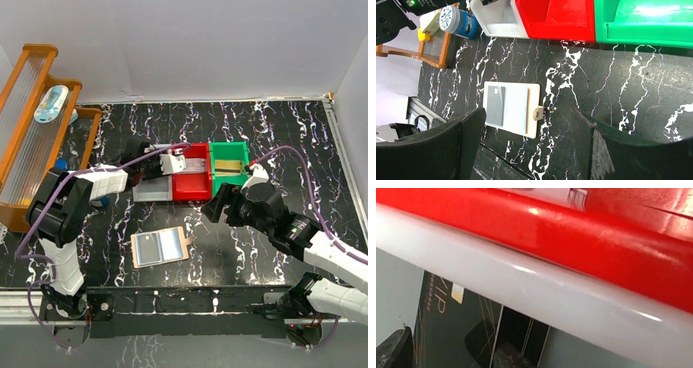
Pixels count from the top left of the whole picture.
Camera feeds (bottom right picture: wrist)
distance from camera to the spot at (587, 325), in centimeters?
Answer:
6.8cm
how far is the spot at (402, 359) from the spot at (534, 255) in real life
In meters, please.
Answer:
0.069m
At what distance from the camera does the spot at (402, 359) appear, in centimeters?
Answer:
11.6cm
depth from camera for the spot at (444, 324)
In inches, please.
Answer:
5.9in
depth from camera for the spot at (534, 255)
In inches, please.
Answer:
2.8in
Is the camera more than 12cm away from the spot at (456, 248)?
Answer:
no
